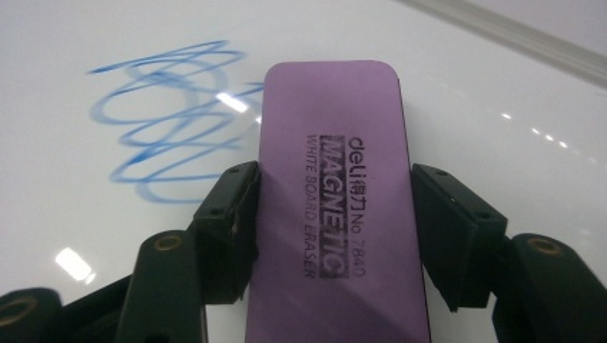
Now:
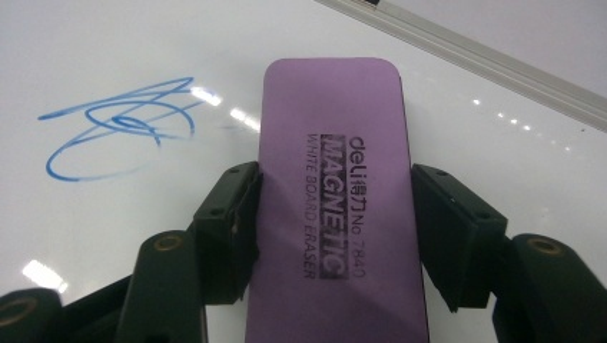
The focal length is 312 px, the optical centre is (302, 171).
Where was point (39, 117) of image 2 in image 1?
[95, 70]
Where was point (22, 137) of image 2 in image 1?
[79, 86]
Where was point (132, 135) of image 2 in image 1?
[169, 86]
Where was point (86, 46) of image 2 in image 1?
[135, 14]
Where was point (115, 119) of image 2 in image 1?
[155, 73]
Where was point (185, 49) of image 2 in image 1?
[219, 17]
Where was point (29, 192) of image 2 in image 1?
[82, 130]
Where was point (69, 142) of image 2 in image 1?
[116, 91]
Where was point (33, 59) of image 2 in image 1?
[91, 24]
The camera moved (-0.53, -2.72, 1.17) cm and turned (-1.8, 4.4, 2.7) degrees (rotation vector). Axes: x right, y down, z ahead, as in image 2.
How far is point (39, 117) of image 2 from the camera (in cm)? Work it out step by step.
In image 1: (95, 70)
Lens distortion: small
With the camera's turn undone = (95, 70) rotated by (1.8, -4.4, -2.7) degrees = (51, 64)
Shift in y = 64 - 117 = -53 px
Pixels from centre = 64 - 171 = -107 px
Depth = (focal length · move down - pixels from centre · move ahead) / shift = (312 · (-2.72) - (-107) · 1.17) / (-53) = (-848.64 - (-125.19)) / (-53) = -723.45 / (-53) = 13.7 cm
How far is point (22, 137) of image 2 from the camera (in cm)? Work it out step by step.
In image 1: (79, 86)
Lens distortion: small
With the camera's turn undone = (79, 86) rotated by (1.8, -4.4, -2.7) degrees = (34, 82)
Shift in y = 82 - 137 = -55 px
Pixels from centre = 82 - 171 = -89 px
Depth = (focal length · move down - pixels from centre · move ahead) / shift = (312 · (-2.72) - (-89) · 1.17) / (-55) = (-848.64 - (-104.13)) / (-55) = -744.51 / (-55) = 13.5 cm
